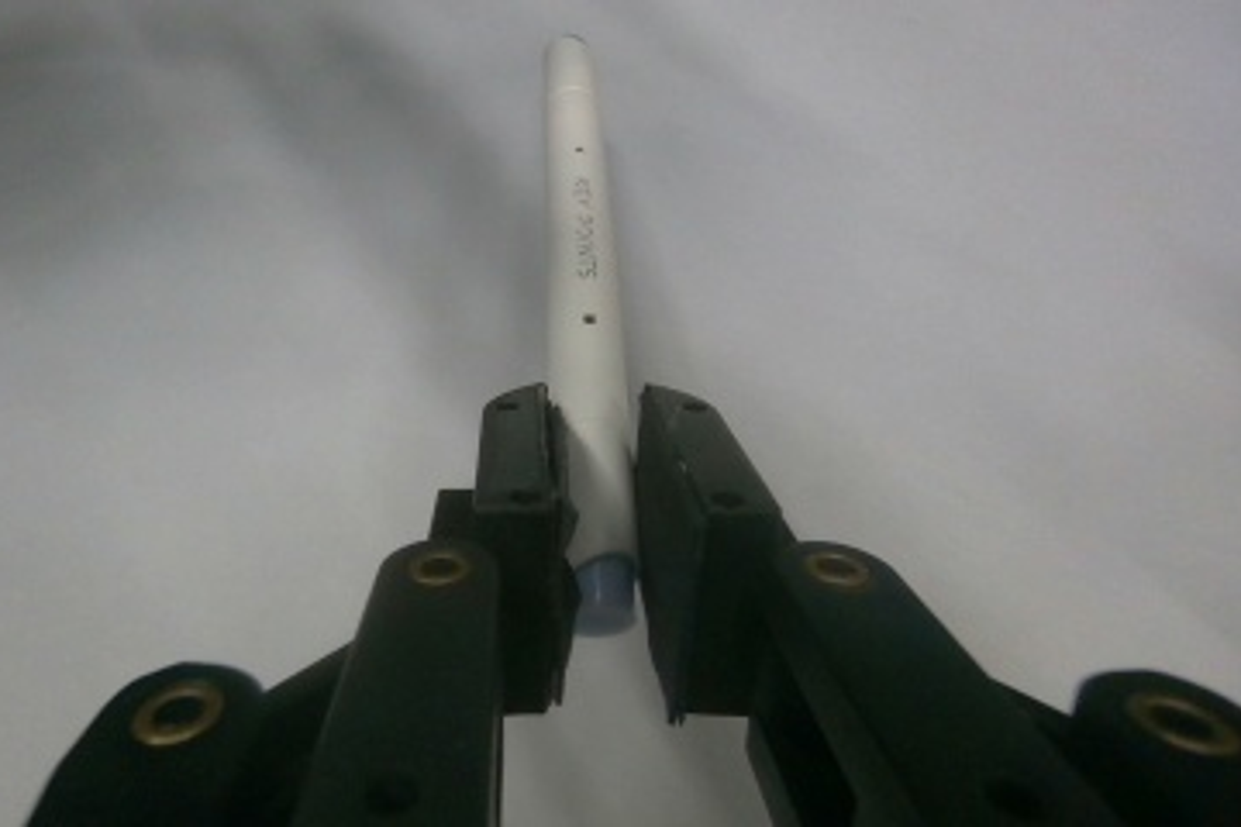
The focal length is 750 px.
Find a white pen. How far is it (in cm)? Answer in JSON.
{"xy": [587, 370], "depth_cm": 9.9}
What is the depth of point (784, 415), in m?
0.178
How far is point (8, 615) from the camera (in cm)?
15.9
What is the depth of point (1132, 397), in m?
0.178
